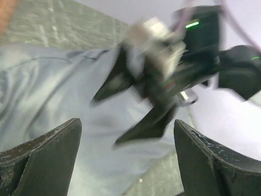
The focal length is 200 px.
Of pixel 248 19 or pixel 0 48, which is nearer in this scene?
pixel 0 48

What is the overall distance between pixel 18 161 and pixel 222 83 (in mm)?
295

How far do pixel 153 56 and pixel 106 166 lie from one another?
0.842ft

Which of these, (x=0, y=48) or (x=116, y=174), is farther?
(x=116, y=174)

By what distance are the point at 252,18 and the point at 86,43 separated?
67.5 centimetres

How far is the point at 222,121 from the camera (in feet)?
2.820

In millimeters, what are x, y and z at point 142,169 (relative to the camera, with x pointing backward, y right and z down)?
(-492, 30, 173)

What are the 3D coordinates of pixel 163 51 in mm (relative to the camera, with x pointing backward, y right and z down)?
(-246, 40, -56)

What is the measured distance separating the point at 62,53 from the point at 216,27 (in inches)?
12.16

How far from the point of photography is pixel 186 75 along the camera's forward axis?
313mm

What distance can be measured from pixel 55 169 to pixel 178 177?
63.1 cm

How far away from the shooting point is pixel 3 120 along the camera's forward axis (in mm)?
330

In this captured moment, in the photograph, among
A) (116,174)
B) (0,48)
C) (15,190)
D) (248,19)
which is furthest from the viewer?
(248,19)

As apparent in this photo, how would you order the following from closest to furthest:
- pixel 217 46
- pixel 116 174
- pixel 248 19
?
1. pixel 217 46
2. pixel 116 174
3. pixel 248 19

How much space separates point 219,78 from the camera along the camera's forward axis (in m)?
0.308

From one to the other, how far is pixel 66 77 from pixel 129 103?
0.597 ft

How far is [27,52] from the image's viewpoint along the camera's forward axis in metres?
0.382

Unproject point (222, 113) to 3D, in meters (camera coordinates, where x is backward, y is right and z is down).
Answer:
(-0.861, 0.394, 0.068)

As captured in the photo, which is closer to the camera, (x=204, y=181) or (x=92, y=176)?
(x=204, y=181)

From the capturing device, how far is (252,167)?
62mm

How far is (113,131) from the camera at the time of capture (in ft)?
1.467

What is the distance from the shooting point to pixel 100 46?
2.269ft

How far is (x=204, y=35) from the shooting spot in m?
0.306
